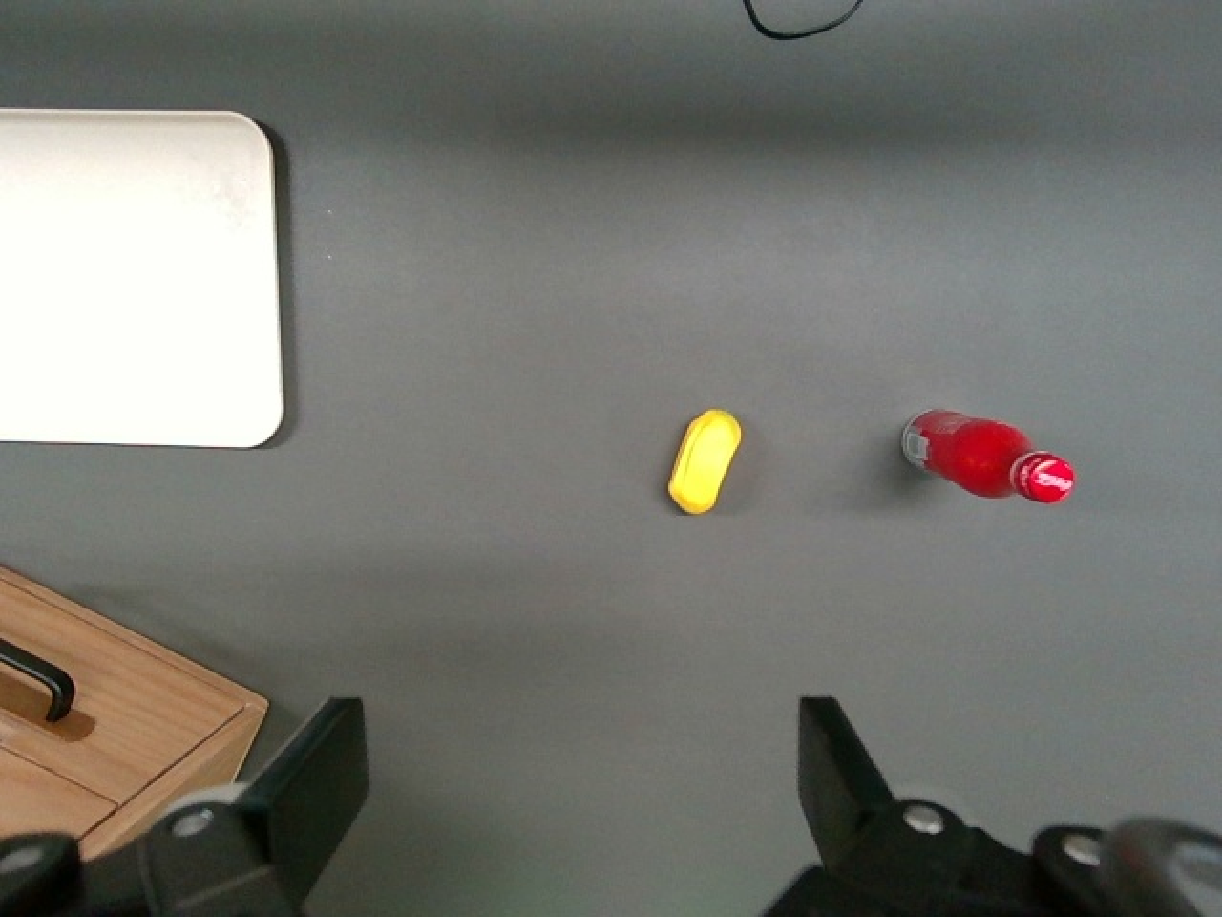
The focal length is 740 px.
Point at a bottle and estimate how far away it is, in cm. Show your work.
Pixel: (978, 453)
Opposite edges: (975, 494), (1002, 422)
Size in pixels = √((1002 - 975)² + (494 - 422)²) = 77 px
Actual size ≈ 4.9 cm
Depth = focal length · actual size / size in pixels = 740 · 4.9 / 77 = 47.1 cm
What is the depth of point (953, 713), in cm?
62.9
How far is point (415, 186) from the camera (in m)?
0.583
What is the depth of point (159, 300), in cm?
60.1
